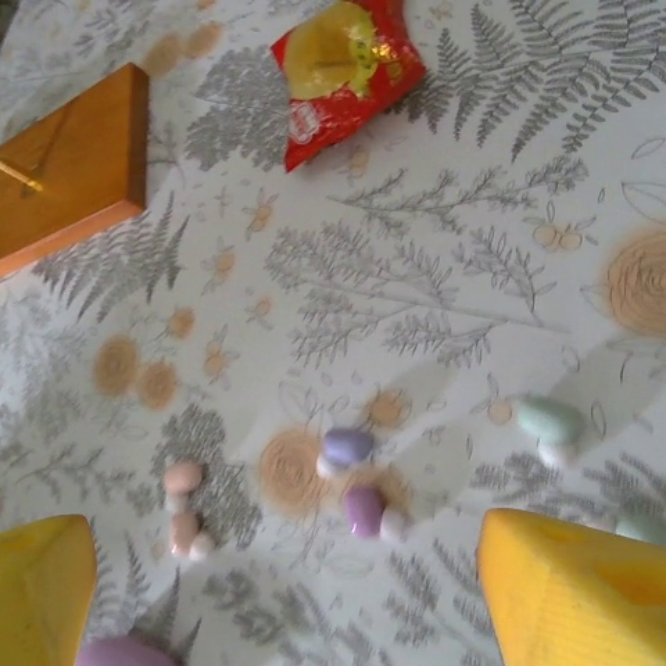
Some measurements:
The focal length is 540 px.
> Which direction, right or left in the image, do you nudge the snack packet at [343, 63] to move it nearer the block at [54, 167]?
left
> After rotating the frame by 180°, which direction from the block at [54, 167], left or right, would you look to find the earbuds at [348, 447]?
left
